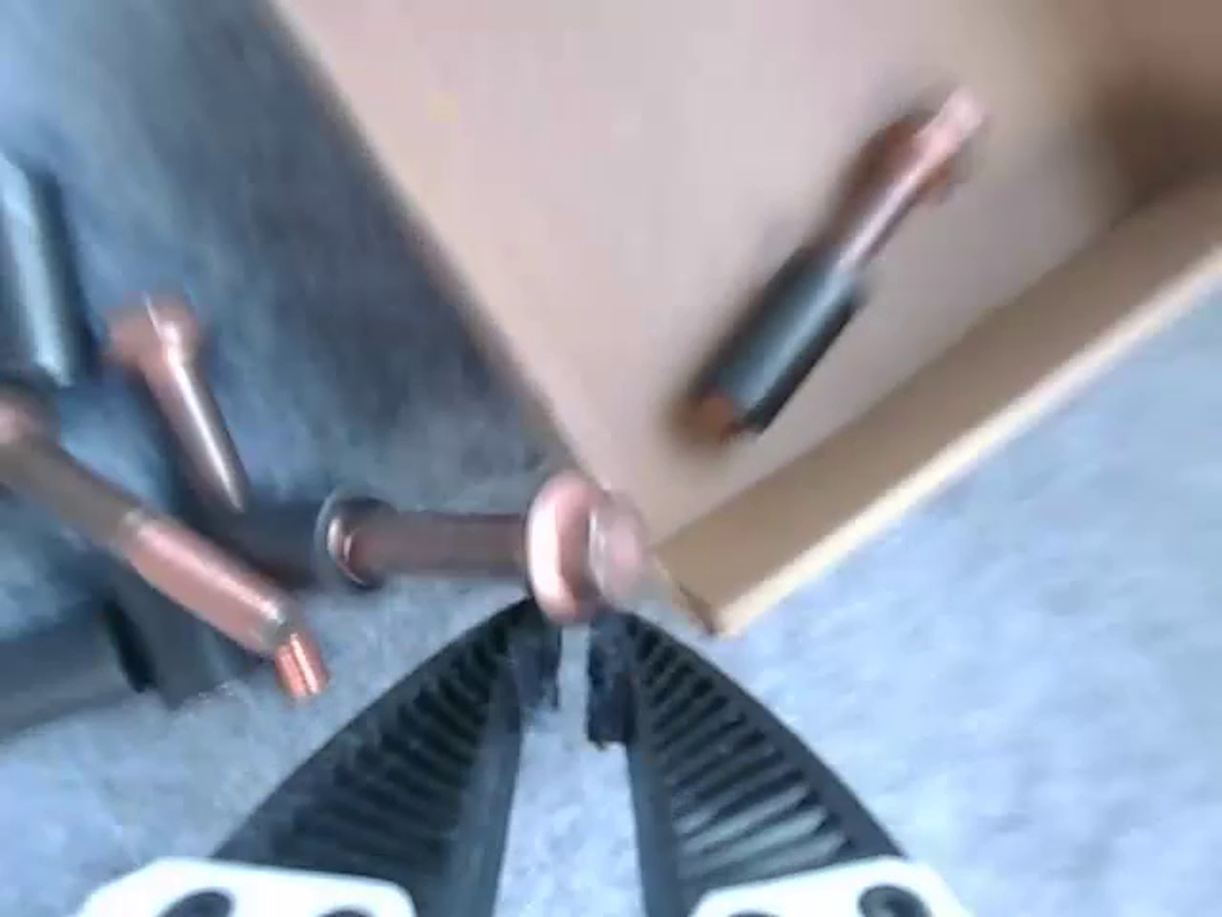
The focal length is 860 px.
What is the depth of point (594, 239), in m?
0.164
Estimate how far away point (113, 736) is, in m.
0.155
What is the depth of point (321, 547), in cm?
12.5
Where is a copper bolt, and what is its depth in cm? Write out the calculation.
Location: (155, 335)
Edges: (133, 306), (246, 476)
Span in pixels = √((246 - 133)² + (476 - 306)²) = 204 px
Real span ≈ 3.2 cm
Distance from the camera = focal length × real span / span in pixels = 860 × 3.2 / 204 = 13.5 cm
